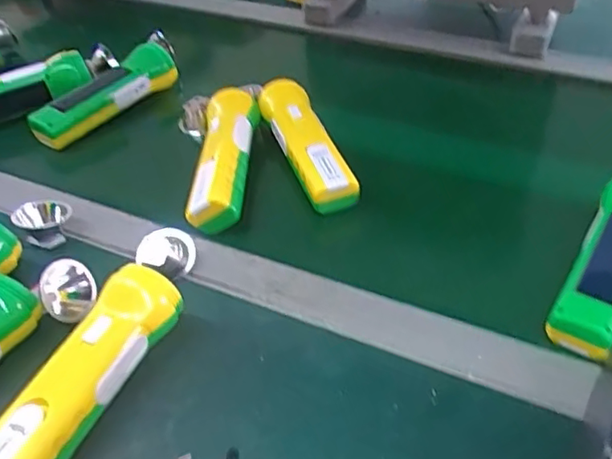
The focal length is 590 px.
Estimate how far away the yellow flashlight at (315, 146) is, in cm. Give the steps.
Edges: (272, 79), (345, 209)
Actual size ≈ 13.8 cm
Size in pixels = √((345 − 272)² + (209 − 79)²) = 149 px
Distance from the camera = focal length × actual size ÷ size in pixels = 590 × 13.8 ÷ 149 = 54.6 cm
